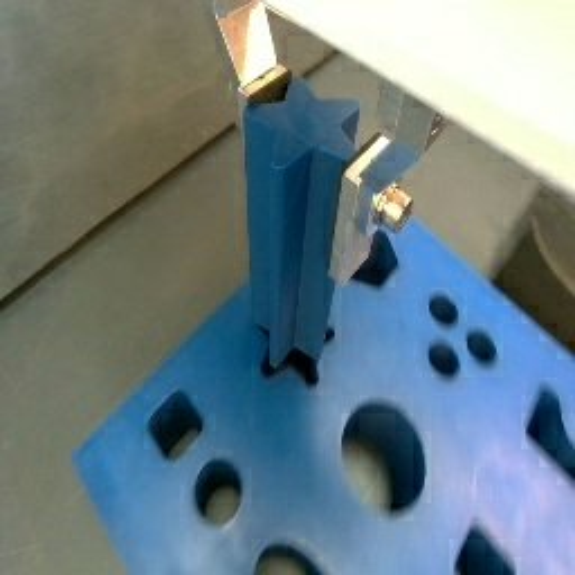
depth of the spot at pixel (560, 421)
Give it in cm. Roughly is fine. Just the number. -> 19
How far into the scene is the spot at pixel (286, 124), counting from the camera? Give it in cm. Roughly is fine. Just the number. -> 12
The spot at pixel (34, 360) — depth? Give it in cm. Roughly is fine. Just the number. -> 23
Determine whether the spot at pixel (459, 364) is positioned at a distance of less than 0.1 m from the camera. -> no
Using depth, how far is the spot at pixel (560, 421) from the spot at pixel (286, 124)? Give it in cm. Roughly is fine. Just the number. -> 19
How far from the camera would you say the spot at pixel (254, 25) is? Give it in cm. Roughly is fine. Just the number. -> 13
